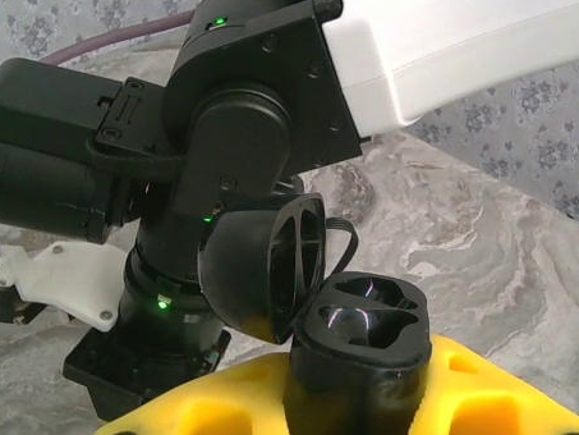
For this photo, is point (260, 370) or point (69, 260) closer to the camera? Point (260, 370)
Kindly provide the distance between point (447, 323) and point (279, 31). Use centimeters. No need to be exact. 38cm
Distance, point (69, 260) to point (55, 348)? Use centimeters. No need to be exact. 15cm
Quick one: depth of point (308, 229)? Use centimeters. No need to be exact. 9cm
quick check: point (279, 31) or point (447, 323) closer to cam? Point (279, 31)
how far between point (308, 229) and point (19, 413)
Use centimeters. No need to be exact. 34cm
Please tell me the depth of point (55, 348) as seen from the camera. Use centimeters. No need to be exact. 38cm
